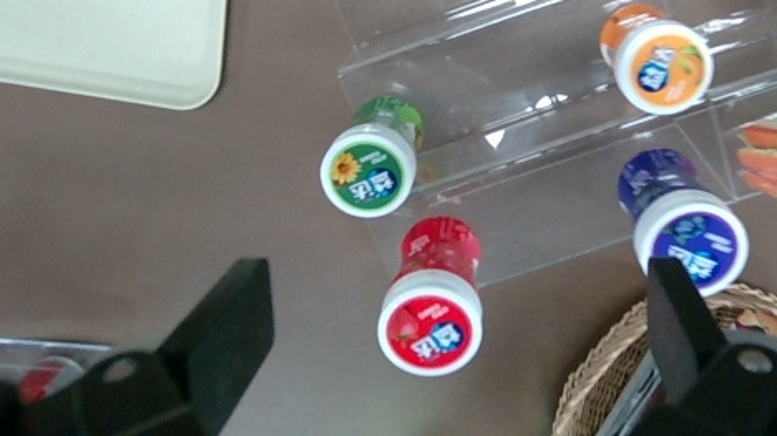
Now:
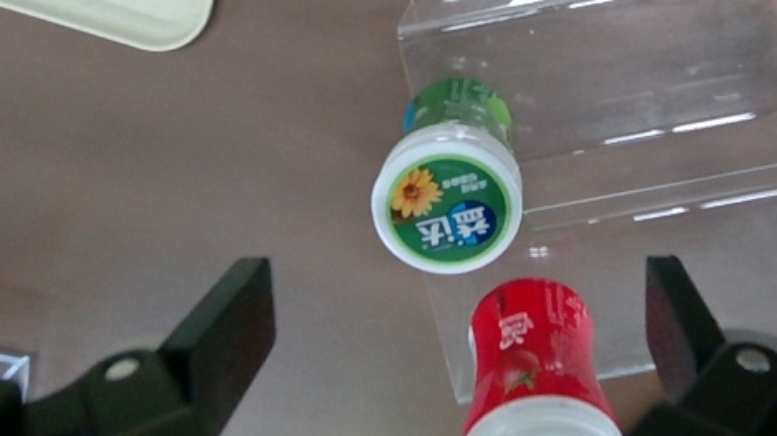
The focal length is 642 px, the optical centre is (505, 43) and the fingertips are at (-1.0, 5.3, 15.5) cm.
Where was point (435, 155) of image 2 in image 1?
[352, 143]
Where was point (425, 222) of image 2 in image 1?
[354, 186]
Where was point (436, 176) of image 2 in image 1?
[355, 156]
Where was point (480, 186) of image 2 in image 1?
[382, 158]
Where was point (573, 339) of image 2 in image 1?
[456, 247]
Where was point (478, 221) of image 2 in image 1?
[386, 180]
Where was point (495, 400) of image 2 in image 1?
[399, 278]
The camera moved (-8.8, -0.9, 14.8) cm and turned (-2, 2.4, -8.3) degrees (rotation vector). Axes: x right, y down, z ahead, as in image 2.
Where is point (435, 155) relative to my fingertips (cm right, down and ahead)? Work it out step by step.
Same point in image 1: (352, 143)
Lens distortion: small
Corrected for the turn = (352, 143) rotated by (2, -2.4, 8.3) degrees = (313, 96)
Parallax in x = 313 - 435 = -122 px
Pixels from centre = 313 - 505 = -192 px
Depth = (focal length * move right - pixels from centre * move ahead) / parallax = (642 * (-8.8) - (-192) * 14.8) / (-122) = (-5649.6 - (-2841.6)) / (-122) = -2808 / (-122) = 23.0 cm
Right of the camera = (x - centre x) * depth / focal length = (435 - 505) * 23.0 / 642 = -2.5 cm
Down from the camera = (y - centre y) * depth / focal length = (155 - 43) * 23.0 / 642 = 4.0 cm
From the fingertips = (right, down, depth) - fingertips = (-2.5, 4.0, 23.0) - (-1.0, 5.3, 15.5) = (-1.5, -1.3, 7.5) cm
Is that point where the fingertips would close? no
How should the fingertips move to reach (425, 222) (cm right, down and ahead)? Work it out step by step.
Same point in image 1: (354, 186)
Lens distortion: small
Corrected for the turn = (354, 186) rotated by (2, -2.4, 8.3) degrees = (309, 139)
Parallax in x = 309 - 425 = -116 px
Pixels from centre = 309 - 505 = -196 px
Depth = (focal length * move right - pixels from centre * move ahead) / parallax = (642 * (-8.8) - (-196) * 14.8) / (-116) = (-5649.6 - (-2900.8)) / (-116) = -2748.8 / (-116) = 23.7 cm
Right of the camera = (x - centre x) * depth / focal length = (425 - 505) * 23.7 / 642 = -3.0 cm
Down from the camera = (y - centre y) * depth / focal length = (222 - 43) * 23.7 / 642 = 6.6 cm
From the fingertips = (right, down, depth) - fingertips = (-3.0, 6.6, 23.7) - (-1.0, 5.3, 15.5) = (-2.0, 1.3, 8.2) cm
Is that point where the fingertips would close? no
